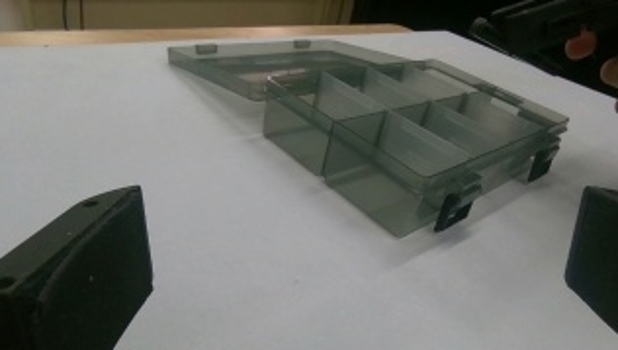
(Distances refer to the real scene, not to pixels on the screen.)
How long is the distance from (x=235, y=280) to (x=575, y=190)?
27.1 centimetres

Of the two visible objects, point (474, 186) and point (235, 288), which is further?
point (474, 186)

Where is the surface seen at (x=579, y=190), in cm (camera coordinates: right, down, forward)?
(20.5, 1.2, 31.8)

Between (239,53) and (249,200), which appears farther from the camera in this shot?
(239,53)

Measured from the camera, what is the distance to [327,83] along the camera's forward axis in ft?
0.99

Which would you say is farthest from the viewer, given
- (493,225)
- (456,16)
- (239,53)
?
(456,16)

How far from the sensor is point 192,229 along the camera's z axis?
203 mm

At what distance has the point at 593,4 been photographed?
0.24 meters

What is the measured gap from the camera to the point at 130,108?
294 mm

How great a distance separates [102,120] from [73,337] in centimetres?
23.7

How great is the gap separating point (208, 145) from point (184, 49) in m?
0.15

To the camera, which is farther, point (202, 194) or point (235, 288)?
point (202, 194)

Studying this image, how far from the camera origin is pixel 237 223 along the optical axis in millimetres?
213

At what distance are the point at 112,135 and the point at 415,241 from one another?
190 millimetres

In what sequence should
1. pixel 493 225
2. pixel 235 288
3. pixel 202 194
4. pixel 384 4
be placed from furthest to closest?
1. pixel 384 4
2. pixel 493 225
3. pixel 202 194
4. pixel 235 288

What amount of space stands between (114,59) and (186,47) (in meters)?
0.06

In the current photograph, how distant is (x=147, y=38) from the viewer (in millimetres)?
483

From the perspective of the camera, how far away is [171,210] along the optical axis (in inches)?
8.35

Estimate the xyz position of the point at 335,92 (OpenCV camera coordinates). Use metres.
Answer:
(0.018, -0.057, 0.297)

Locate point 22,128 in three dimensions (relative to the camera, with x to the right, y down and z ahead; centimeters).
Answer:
(-16.7, -2.7, 24.9)

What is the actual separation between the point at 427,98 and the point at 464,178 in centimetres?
9.2

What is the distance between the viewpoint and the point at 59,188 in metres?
0.21

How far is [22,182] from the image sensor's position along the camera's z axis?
0.21 meters
